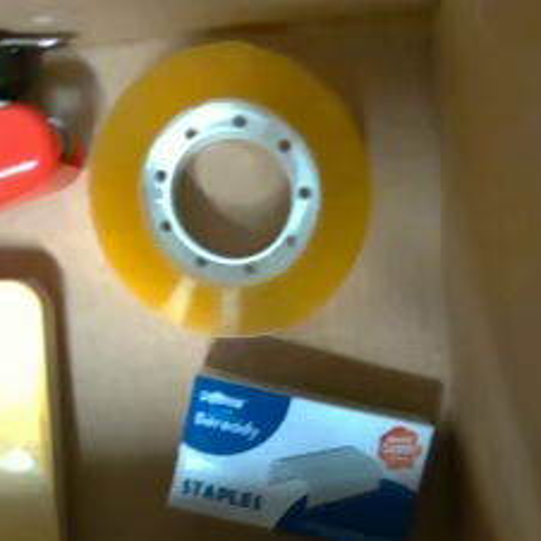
1. Let me know the depth of the box located at (300,465).
16.7 centimetres
